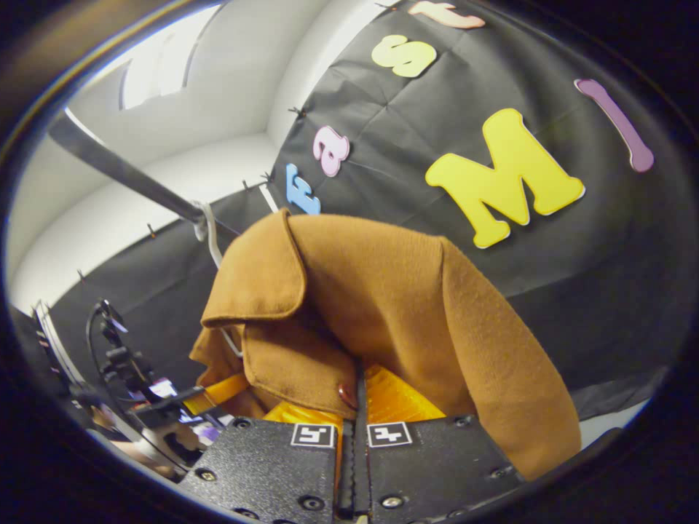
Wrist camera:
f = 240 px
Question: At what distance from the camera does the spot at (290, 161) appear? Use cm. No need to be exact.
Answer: Its depth is about 110 cm.

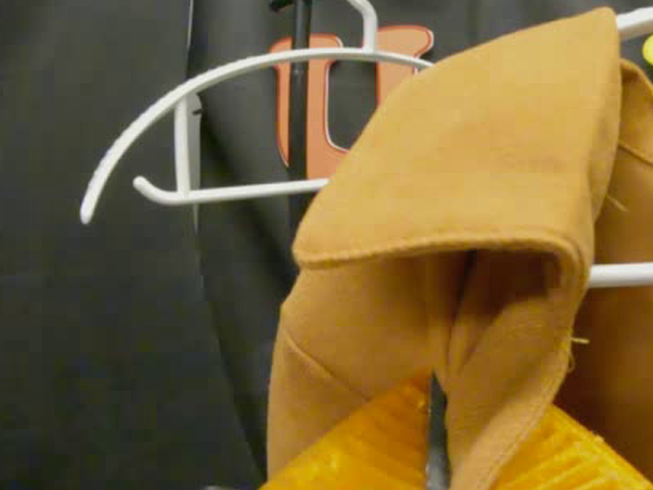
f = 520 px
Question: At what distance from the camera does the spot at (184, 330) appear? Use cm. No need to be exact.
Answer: Its depth is about 89 cm.

